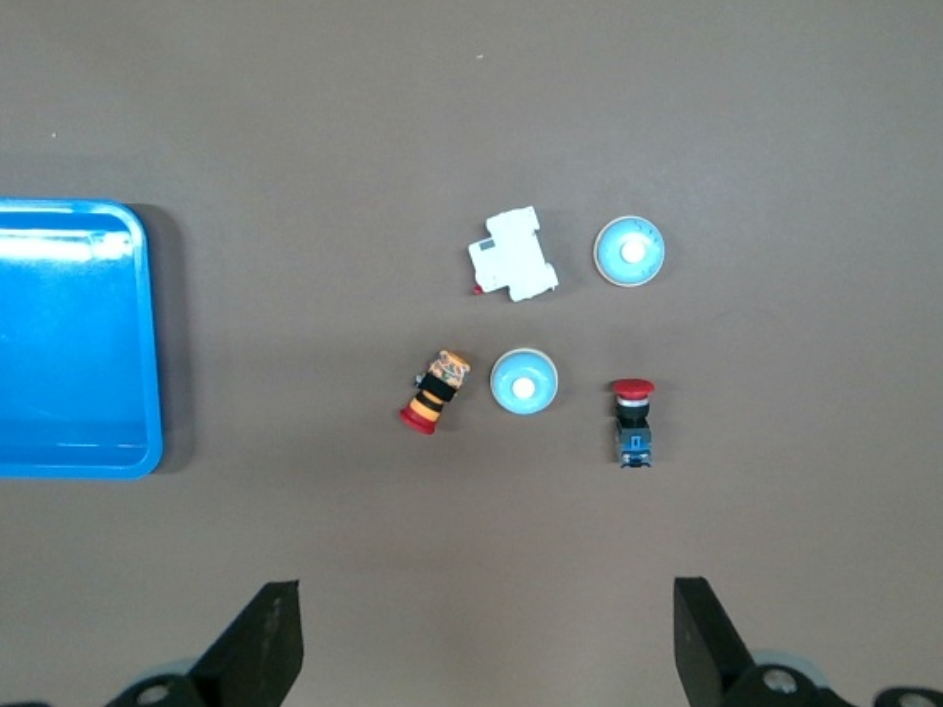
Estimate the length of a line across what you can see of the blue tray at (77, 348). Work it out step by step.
Actual size ~ 26.1 cm
Opposite edges: (81, 200), (81, 476)
Apparent size = 476 - 200 = 276 px
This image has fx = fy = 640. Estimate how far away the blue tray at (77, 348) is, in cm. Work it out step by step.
Distance = focal length * actual size / apparent size = 640 * 26.1 / 276 = 60.5 cm
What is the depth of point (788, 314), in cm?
59.7
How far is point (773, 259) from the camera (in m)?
0.59
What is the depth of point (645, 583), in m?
0.65
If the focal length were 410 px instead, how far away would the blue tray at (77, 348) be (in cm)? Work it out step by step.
Distance = focal length * actual size / apparent size = 410 * 26.1 / 276 = 38.8 cm
